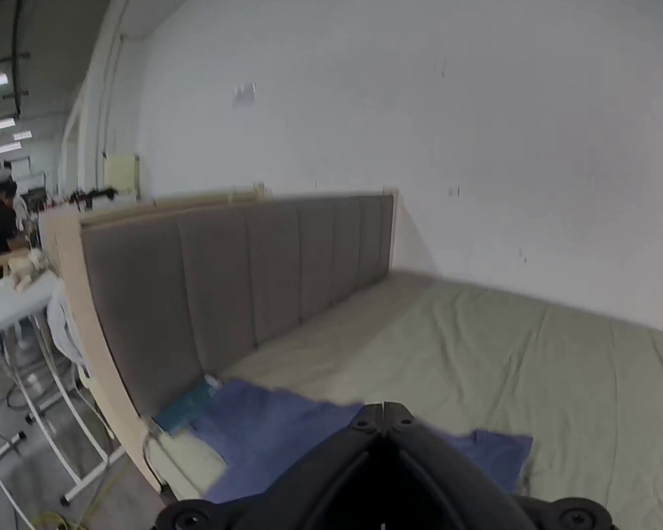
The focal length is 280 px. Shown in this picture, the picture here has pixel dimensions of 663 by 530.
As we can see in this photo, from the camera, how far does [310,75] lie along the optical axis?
1.345 metres

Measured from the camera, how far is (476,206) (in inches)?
41.04

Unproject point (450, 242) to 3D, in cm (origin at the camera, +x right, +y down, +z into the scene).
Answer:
(50.6, -10.3, 113.8)

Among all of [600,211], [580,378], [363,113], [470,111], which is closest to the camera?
[580,378]

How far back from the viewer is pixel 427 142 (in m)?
1.099

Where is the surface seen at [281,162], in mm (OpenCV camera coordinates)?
(-297, -589, 1571)

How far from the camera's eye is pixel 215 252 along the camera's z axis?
0.516 meters

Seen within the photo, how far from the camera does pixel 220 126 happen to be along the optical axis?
1831 millimetres

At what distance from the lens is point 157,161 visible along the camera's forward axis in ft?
8.277

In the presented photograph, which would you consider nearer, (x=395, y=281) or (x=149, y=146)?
(x=395, y=281)

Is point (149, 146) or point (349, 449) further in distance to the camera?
point (149, 146)

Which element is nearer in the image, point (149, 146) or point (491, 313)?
point (491, 313)

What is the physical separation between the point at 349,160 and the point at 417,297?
29.96 inches

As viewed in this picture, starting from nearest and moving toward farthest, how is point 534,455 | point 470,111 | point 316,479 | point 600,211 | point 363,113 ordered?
point 316,479, point 534,455, point 600,211, point 470,111, point 363,113

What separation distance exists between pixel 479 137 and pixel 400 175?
0.381 meters

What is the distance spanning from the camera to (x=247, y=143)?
5.578 feet

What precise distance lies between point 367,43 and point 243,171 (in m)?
1.076

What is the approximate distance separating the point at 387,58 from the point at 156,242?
126.7 centimetres

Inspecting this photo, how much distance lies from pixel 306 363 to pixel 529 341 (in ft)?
2.009

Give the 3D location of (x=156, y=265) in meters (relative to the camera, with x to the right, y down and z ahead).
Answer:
(-0.288, -0.006, 0.415)

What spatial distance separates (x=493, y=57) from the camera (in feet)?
2.761

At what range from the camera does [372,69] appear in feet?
3.793

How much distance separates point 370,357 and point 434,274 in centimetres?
72.1
